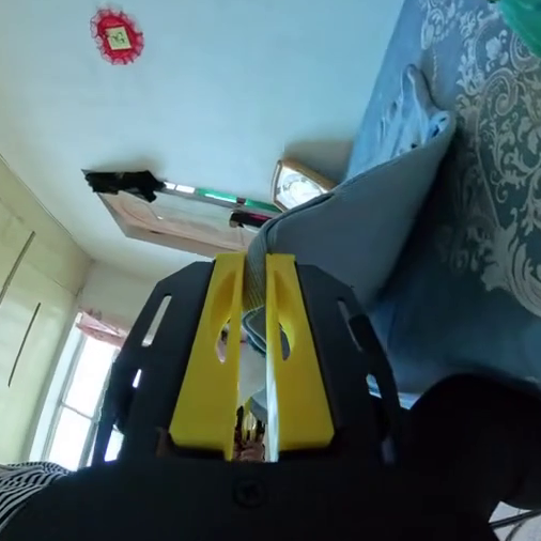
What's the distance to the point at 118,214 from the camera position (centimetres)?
roughly 306.8 cm
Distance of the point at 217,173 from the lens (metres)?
roughly 2.048 m
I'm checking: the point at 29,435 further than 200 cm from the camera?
yes
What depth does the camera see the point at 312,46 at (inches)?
roughly 42.4 in
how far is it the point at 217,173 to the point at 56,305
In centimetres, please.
roughly 369.8 cm
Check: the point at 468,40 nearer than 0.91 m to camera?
yes
